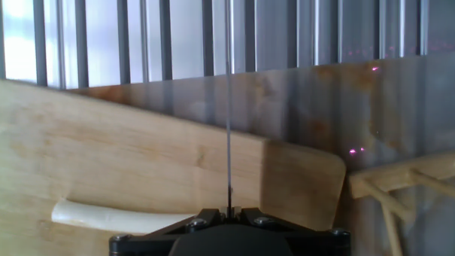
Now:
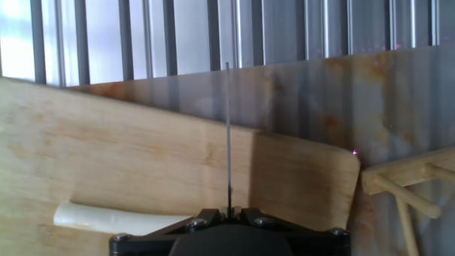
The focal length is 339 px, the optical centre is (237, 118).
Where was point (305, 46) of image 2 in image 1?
[296, 53]
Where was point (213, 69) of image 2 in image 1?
[206, 74]
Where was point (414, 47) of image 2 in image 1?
[402, 56]
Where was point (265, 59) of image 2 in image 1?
[257, 66]
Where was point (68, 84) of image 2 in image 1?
[67, 87]
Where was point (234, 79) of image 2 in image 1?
[226, 85]
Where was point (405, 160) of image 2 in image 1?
[390, 165]
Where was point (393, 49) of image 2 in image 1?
[382, 58]
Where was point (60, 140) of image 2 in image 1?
[59, 140]
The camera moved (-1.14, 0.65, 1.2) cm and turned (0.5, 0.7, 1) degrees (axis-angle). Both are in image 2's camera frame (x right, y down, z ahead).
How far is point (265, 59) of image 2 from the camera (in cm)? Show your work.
Same point in image 1: (257, 66)
Lens distortion: small
With the camera's turn undone = (257, 66) rotated by (-0.5, -0.7, -1) degrees = (252, 69)
Shift in x = 252 - 265 = -13 px
Pixels from centre = 252 - 237 = 15 px
Depth = (focal length × move right - pixels from centre × move ahead) / shift = (339 × (-1.14) - 15 × 1.2) / (-13) = (-386.46 - 18) / (-13) = -404.46 / (-13) = 31.1 cm
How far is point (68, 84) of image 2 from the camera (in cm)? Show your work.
Same point in image 1: (67, 87)
Lens distortion: small
With the camera's turn undone = (67, 87) rotated by (-0.5, -0.7, -1) degrees = (61, 93)
Shift in y = 93 - 84 = 9 px, too small to triangulate
Depth by eye ≈ 31.0 cm
